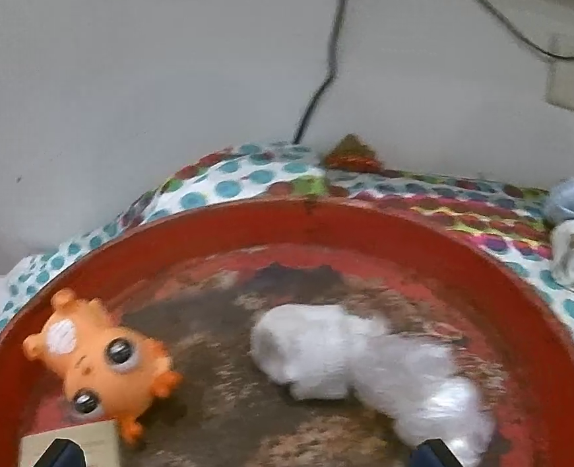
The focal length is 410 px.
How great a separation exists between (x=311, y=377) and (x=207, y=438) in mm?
58

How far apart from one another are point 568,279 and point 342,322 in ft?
0.71

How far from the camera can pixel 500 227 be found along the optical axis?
0.35 m

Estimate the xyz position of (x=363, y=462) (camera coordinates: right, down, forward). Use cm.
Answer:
(3.7, 10.1, 16.1)

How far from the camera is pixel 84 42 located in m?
0.43

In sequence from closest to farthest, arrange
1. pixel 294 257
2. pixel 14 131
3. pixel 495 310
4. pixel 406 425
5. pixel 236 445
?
pixel 406 425
pixel 236 445
pixel 495 310
pixel 294 257
pixel 14 131

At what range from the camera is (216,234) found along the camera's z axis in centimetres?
30.6

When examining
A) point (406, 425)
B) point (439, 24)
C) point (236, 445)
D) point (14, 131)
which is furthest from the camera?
point (14, 131)

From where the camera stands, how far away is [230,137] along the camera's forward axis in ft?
1.58

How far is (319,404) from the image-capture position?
19.0 cm

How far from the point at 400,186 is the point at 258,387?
288mm

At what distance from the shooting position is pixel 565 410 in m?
0.15

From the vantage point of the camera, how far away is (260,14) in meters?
0.40

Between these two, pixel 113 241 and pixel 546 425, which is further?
pixel 113 241

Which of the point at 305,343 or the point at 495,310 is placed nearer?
the point at 305,343

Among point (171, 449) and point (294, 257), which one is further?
point (294, 257)

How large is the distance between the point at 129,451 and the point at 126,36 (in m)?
0.45

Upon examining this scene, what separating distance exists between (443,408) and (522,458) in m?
0.07

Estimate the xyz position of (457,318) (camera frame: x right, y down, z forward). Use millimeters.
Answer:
(111, 50, 243)

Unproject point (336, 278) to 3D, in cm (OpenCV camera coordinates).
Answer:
(3.5, 3.1, 28.2)

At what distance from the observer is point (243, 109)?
18.21 inches

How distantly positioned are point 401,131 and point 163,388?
0.38 metres

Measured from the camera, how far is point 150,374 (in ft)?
0.56
